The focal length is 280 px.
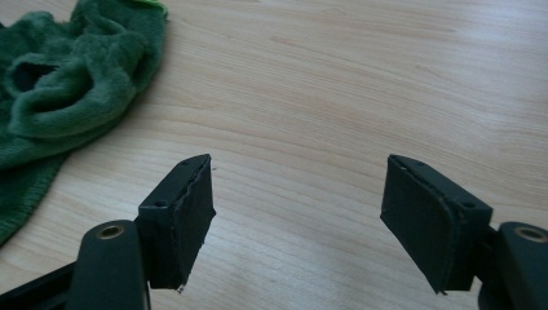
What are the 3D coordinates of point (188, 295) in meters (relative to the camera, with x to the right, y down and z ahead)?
(-0.038, 0.063, 0.125)

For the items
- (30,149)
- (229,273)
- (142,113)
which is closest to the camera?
(229,273)

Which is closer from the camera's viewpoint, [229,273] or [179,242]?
[179,242]

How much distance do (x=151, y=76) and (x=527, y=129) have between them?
0.248m

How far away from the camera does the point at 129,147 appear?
17.5 cm

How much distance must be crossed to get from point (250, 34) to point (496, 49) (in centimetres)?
19.5

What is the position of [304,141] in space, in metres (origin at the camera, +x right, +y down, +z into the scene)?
(0.019, -0.008, 0.172)

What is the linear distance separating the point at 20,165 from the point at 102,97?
6.1cm

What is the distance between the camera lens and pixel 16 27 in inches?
8.30

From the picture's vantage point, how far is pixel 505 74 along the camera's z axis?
0.199 meters

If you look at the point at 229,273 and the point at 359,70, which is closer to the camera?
the point at 229,273

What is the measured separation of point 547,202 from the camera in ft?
0.467

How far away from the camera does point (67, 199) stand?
15.6 cm

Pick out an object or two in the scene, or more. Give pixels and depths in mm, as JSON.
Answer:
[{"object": "garment", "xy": [70, 84], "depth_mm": 157}]

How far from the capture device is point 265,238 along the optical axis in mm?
138

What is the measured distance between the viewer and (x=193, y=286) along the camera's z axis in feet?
0.416

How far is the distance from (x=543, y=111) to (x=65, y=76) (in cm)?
29.0

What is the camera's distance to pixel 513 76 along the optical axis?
0.197m
